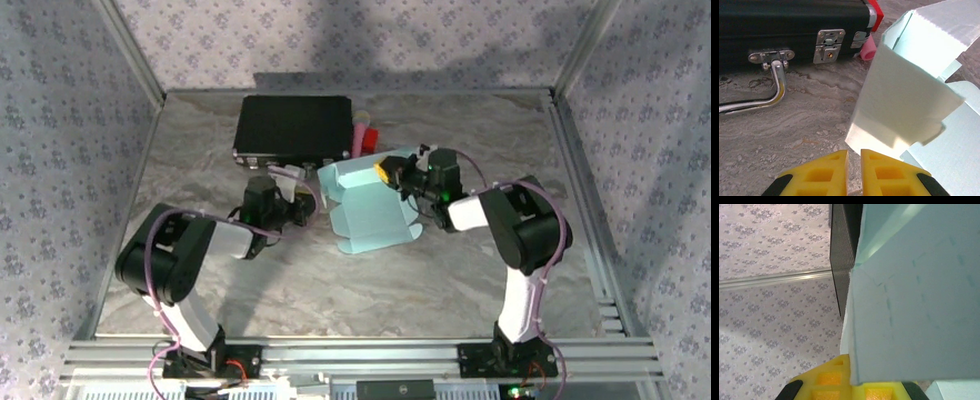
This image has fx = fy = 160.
How far should the hand move laterally to line up with the metal latch at (828, 45)?
Left by 24 millimeters
How far should the hand move laterally to line up with the chrome handle at (781, 84)?
Left by 61 millimeters
In the wrist cam view, is the chrome handle at (781, 84) up or down from where the gripper points, and by how much?
Up by 24 millimeters
